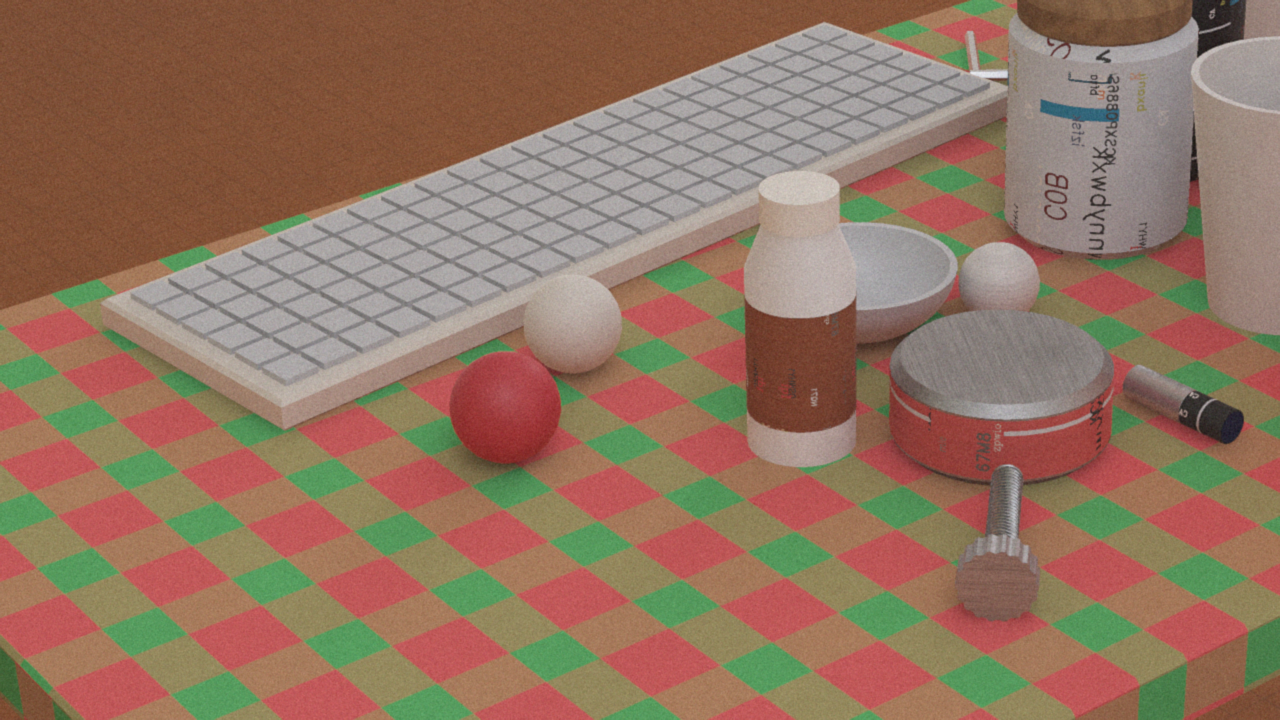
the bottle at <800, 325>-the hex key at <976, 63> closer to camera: the bottle
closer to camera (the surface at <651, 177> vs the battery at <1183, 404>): the battery at <1183, 404>
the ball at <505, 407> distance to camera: 108.7 centimeters
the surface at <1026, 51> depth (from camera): 122.0 centimeters
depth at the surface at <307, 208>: 281.2 centimeters
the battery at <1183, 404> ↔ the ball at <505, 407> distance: 26.1 centimeters
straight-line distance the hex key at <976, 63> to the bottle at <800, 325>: 40.2 centimeters
